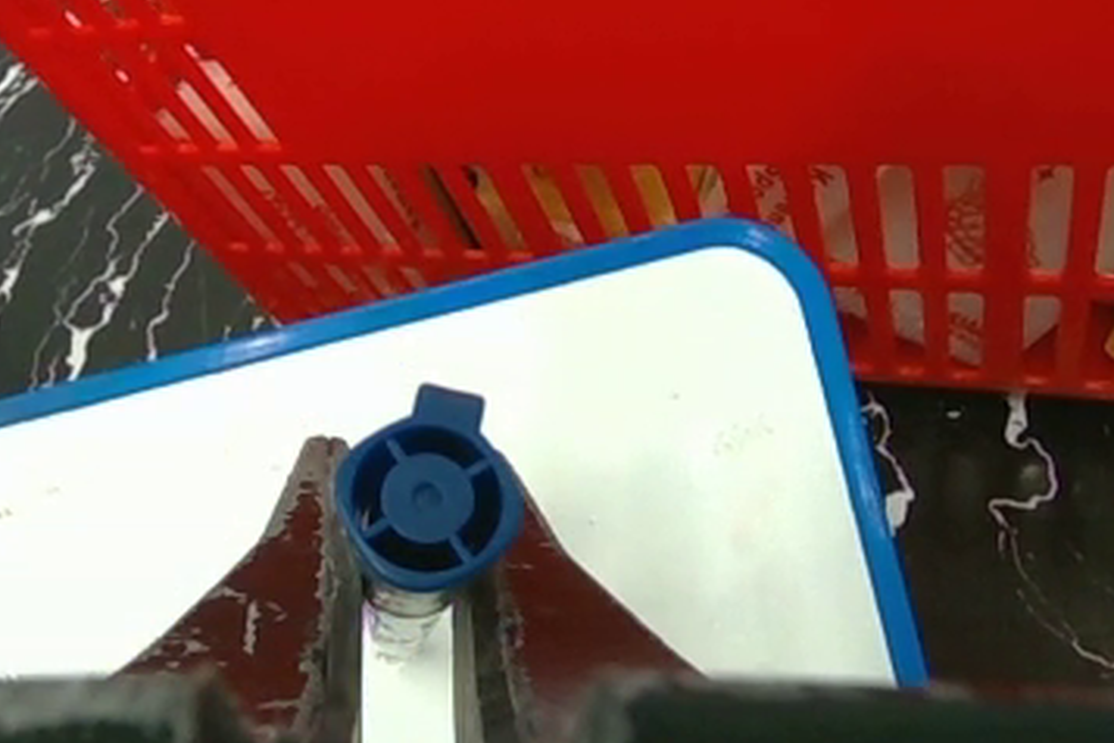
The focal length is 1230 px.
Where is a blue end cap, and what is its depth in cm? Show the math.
Location: (429, 491)
Opposite edges: (394, 423), (465, 583)
Size in the image = sqrt((465 - 394)^2 + (583 - 423)^2) = 175 px
Real size: about 1.5 cm
Distance from the camera = focal length * real size / size in the image = 1230 * 1.5 / 175 = 10.5 cm
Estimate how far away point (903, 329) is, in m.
0.338
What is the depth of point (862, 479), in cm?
22.6
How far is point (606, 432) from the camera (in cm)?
23.3
